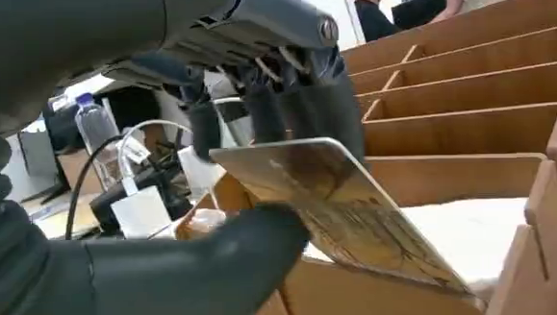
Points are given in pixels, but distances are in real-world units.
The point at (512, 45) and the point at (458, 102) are 34 mm apart.
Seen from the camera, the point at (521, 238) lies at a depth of 105 mm.
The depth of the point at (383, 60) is 253 mm.
